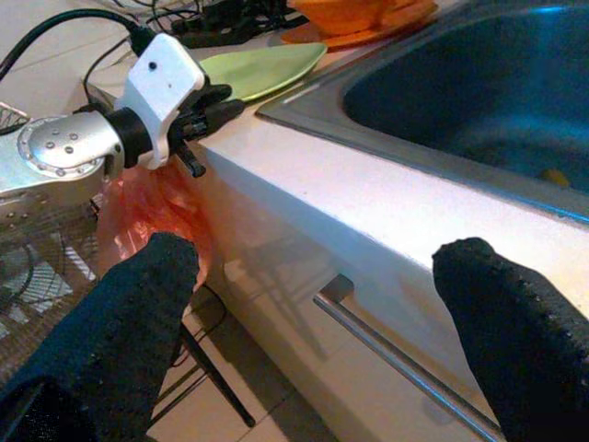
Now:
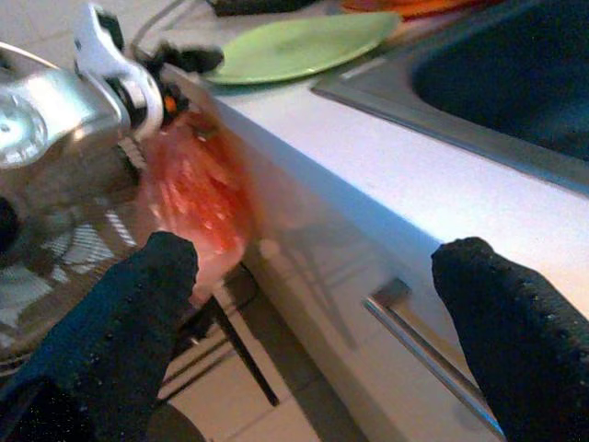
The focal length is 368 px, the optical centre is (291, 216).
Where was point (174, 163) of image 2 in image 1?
[131, 191]
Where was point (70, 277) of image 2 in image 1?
[29, 316]
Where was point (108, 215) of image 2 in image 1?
[65, 251]
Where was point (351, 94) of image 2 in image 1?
[295, 116]
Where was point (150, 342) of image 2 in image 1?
on the gripper
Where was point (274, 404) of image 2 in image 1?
[251, 425]
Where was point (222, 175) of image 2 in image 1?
[181, 200]
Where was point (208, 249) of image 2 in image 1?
hidden
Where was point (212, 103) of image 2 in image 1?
hidden
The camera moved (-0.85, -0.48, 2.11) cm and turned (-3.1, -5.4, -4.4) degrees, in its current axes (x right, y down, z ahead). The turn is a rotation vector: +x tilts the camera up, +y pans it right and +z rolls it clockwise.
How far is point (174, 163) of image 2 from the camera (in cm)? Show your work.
Same point in image 1: (131, 191)
Lens distortion: small
Corrected for the turn = (131, 191) rotated by (3.1, 5.4, 4.4) degrees = (173, 162)
Shift in x = 173 - 174 = -1 px, too small to triangulate
Depth ≈ 52.4 cm
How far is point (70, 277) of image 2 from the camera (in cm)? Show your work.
Same point in image 1: (29, 316)
Lens distortion: small
Corrected for the turn = (29, 316) rotated by (3.1, 5.4, 4.4) degrees = (75, 272)
Shift in x = 75 - 70 = 5 px, too small to triangulate
Depth ≈ 58.6 cm
